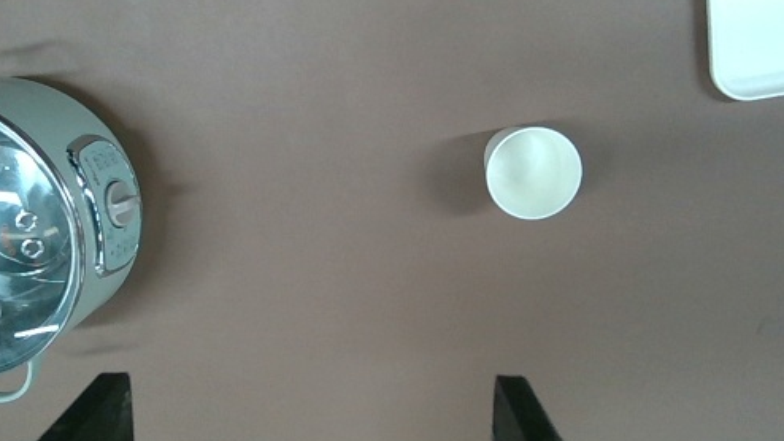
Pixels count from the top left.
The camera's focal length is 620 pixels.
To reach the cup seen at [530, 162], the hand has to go right.
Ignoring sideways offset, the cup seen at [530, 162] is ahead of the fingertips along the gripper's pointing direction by 35 cm.
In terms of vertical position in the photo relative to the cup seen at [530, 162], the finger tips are further down.
